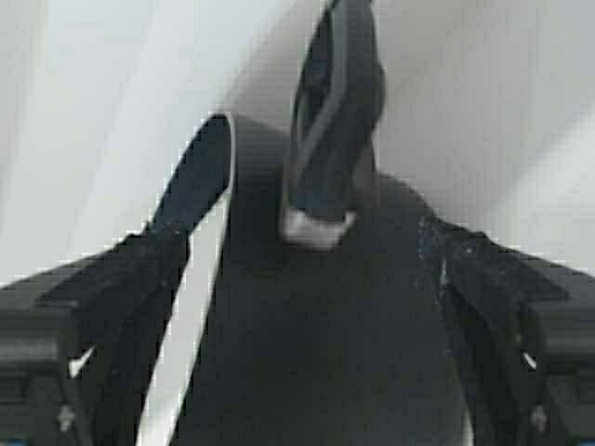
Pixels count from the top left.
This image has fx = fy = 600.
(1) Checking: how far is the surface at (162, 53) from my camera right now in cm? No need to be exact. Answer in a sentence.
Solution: The camera is separated from the surface at (162, 53) by 36 cm.
